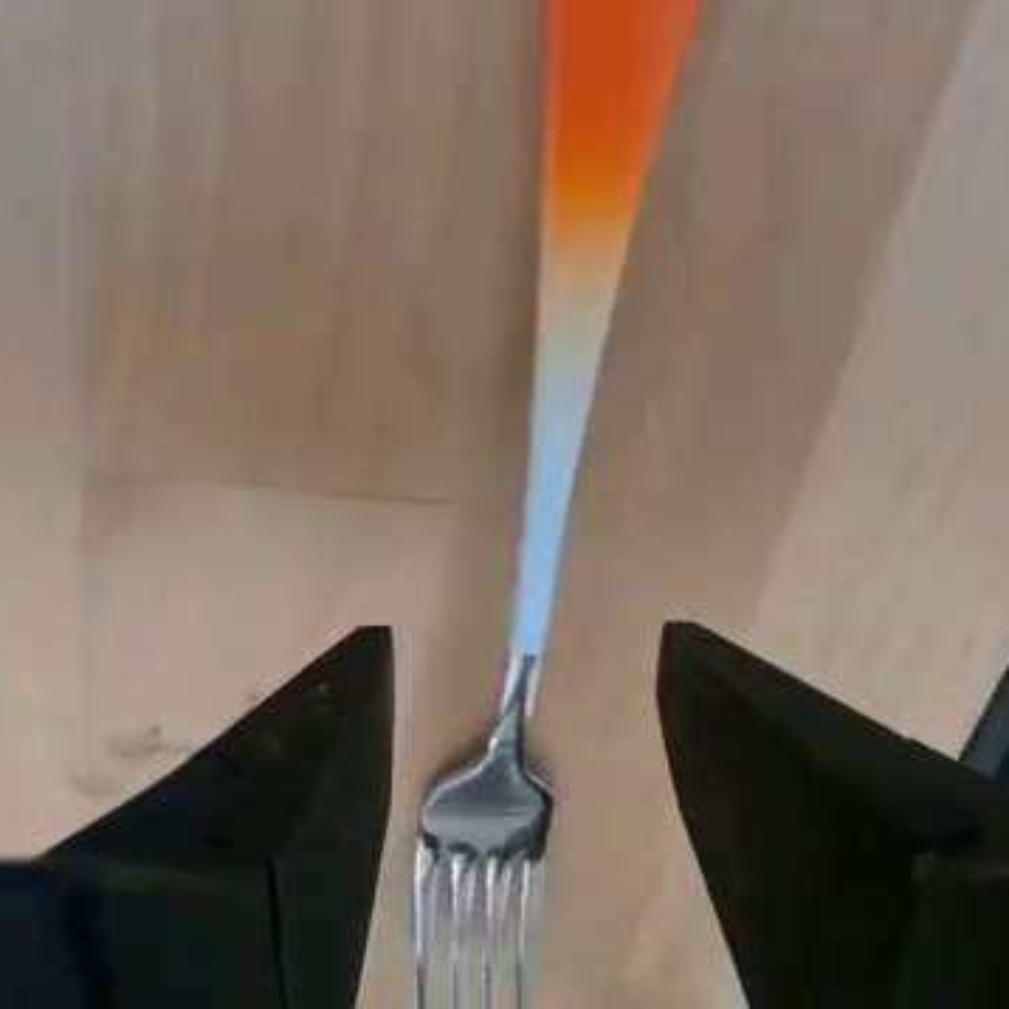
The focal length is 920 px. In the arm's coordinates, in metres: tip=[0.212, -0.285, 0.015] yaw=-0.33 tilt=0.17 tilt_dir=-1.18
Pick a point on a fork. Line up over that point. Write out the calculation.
Fork: at (548, 531)
Going straight down, the gripper lands at: (492, 555)
Gap right in the image ~ 0.008 m
Gap up in the image ~ 0.004 m
Image right, in the arm's axes = (cos(yaw), sin(yaw)) = (cos(-0.33), sin(-0.33)) = (0.946, -0.324)
Image up, in the arm's axes = (-sin(yaw), cos(yaw)) = (0.324, 0.946)
Move = gap right * image right + gap up * image up = 0.008 * (0.946, -0.324) + 0.004 * (0.324, 0.946) = (0.009, 0.001) m
Target = tip + move = (0.212, -0.285) + (0.009, 0.001) = (0.221, -0.284) m
Distance to move = sqrt(0.009**2 + 0.001**2) = 0.009 m
Lined up to begin with (within 0.02 m)? 0.009 < 0.02, so yes
